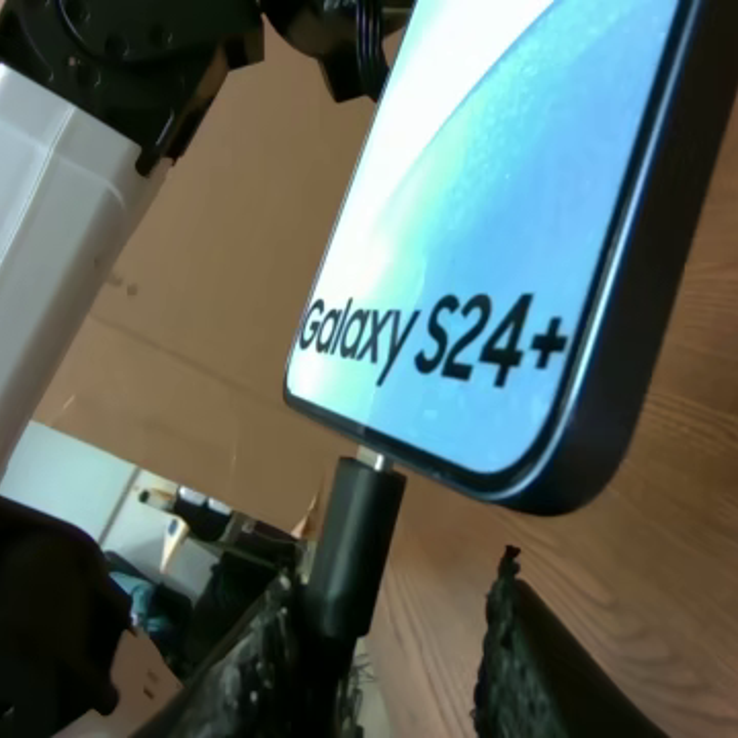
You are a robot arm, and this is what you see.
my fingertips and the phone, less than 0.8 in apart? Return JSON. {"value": false}
